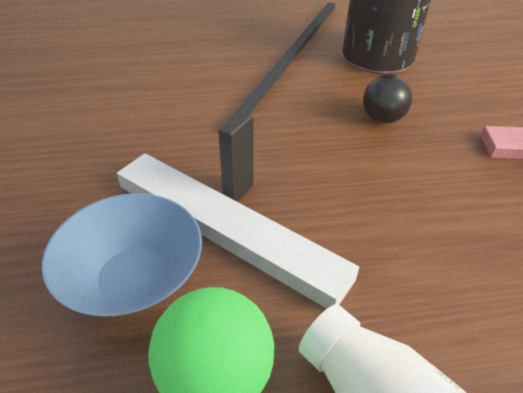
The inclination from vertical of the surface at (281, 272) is 1°.
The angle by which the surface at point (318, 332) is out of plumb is 57°.
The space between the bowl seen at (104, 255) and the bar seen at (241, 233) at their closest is 1.8 cm.
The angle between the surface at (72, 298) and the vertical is 40°.
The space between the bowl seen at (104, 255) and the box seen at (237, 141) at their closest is 4.1 cm.
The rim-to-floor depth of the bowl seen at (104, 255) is 2.5 cm.
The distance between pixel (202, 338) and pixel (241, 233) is 10.2 cm.
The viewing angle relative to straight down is 46°.
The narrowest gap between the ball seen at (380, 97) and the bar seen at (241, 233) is 14.4 cm.
